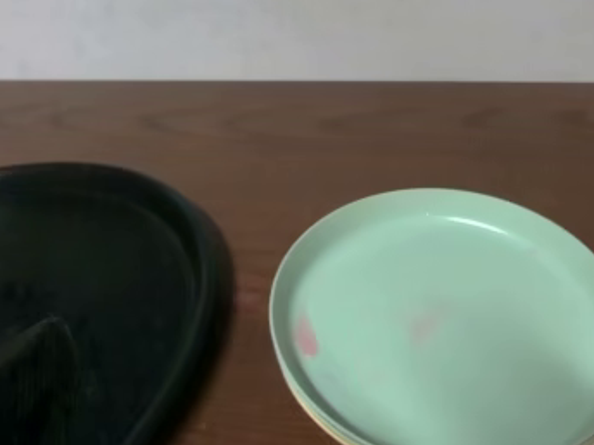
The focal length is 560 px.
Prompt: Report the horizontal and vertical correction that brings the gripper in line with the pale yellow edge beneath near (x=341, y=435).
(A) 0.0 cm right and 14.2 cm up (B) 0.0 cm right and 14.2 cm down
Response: B

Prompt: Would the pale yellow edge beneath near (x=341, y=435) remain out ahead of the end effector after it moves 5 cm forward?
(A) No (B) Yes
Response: B

